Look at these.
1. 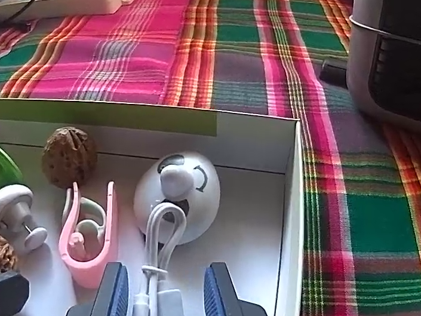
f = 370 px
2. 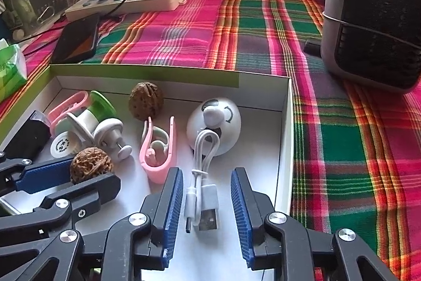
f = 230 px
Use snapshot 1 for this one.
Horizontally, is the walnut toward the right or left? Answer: Left
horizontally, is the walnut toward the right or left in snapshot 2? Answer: Left
